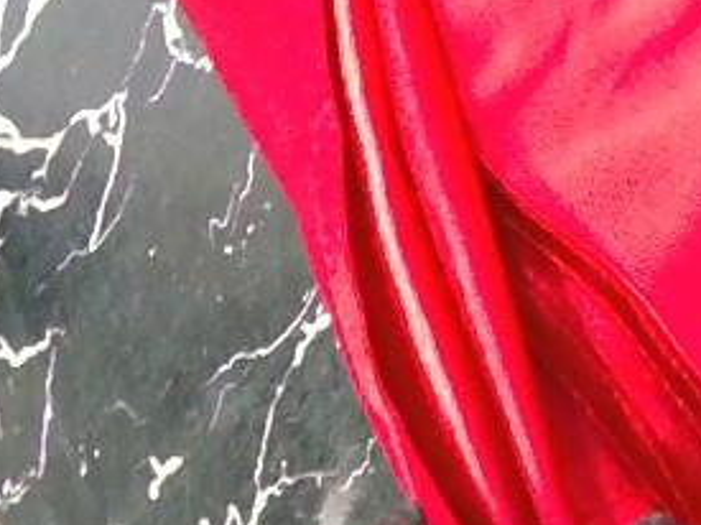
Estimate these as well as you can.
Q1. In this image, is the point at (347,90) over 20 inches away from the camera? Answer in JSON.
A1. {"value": false}

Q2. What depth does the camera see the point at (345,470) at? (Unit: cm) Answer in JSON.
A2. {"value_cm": 23.6}

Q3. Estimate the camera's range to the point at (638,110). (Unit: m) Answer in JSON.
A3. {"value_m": 0.166}

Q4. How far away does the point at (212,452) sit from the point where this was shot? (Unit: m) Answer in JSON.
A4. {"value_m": 0.269}

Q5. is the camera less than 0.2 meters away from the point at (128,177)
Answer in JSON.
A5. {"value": false}

